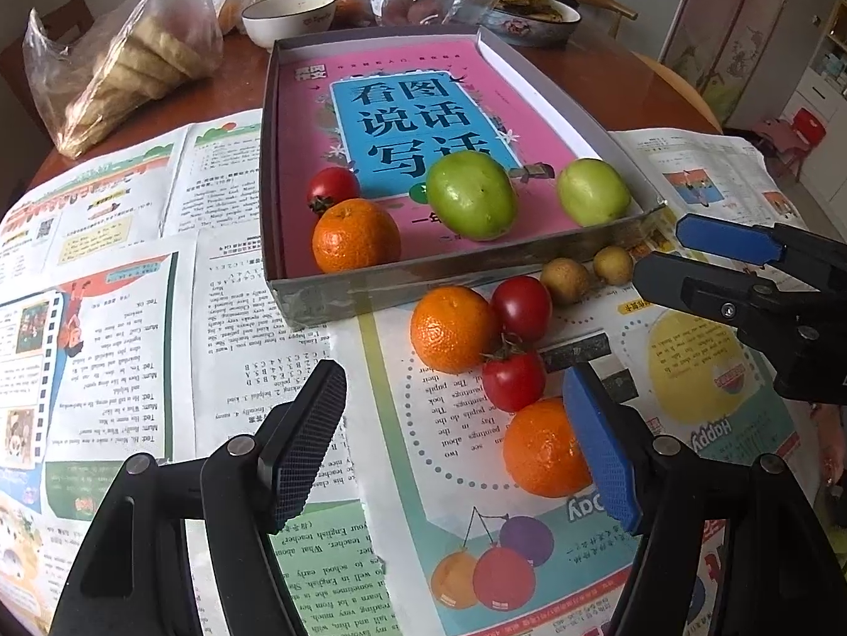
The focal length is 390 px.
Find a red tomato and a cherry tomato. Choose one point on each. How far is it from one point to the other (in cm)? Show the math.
Red tomato: pixel (523, 306), depth ≈ 17.3 cm
Cherry tomato: pixel (335, 183), depth ≈ 19.8 cm
Difference across the image ≈ 11.4 cm
Depth difference = 19.8 - 17.3 = 2.5 cm
Distance = √(difference across the image² + depth difference²) = √(11.4² + 2.5²) = 11.7 cm
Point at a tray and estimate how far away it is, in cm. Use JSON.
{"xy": [373, 101], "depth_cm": 29.7}
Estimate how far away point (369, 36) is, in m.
0.347
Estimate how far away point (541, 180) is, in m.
0.258
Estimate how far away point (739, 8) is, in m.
1.212
